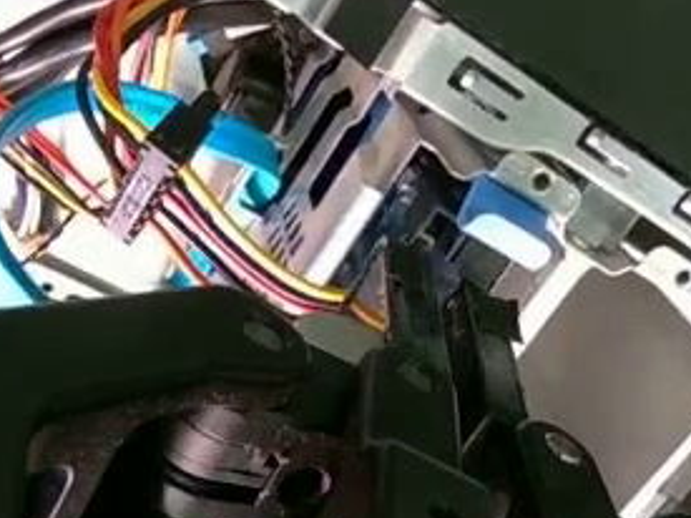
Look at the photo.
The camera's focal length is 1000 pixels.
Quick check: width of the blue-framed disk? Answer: 11 mm
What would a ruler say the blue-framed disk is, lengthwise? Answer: Roughly 19 mm.
